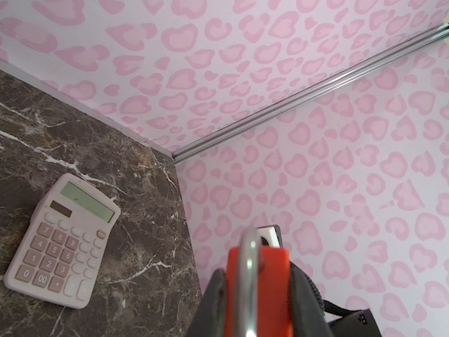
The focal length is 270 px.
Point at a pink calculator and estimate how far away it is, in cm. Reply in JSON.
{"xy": [53, 268], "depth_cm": 35.2}
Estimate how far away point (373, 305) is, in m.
0.683
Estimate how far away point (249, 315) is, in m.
0.074
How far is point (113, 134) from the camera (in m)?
0.614
